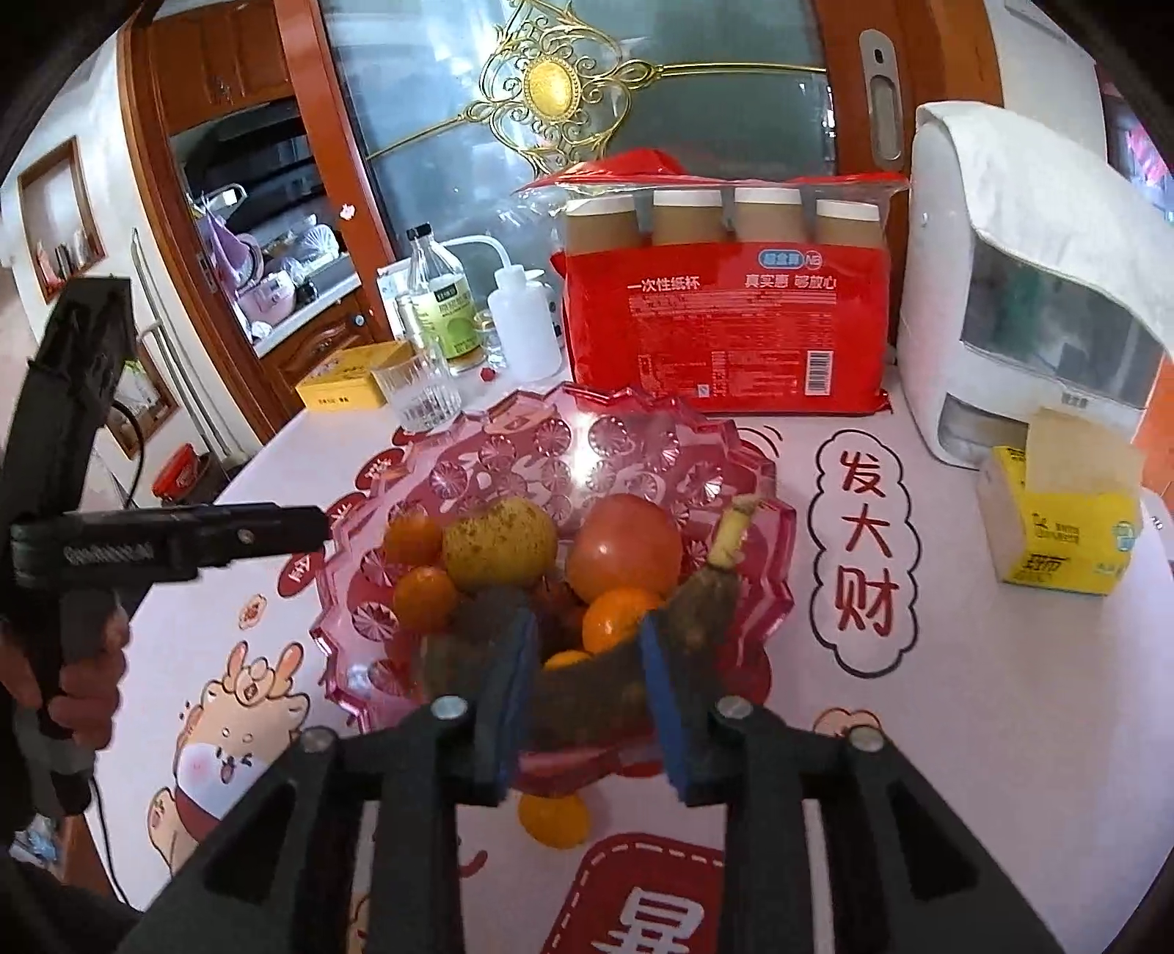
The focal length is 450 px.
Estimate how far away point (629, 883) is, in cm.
15.8
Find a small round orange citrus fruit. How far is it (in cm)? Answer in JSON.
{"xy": [613, 617], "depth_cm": 19.8}
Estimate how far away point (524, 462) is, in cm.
33.4
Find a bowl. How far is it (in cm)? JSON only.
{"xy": [564, 448], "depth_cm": 33.1}
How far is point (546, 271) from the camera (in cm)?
52.0
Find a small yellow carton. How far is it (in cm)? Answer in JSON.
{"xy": [340, 382], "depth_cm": 51.6}
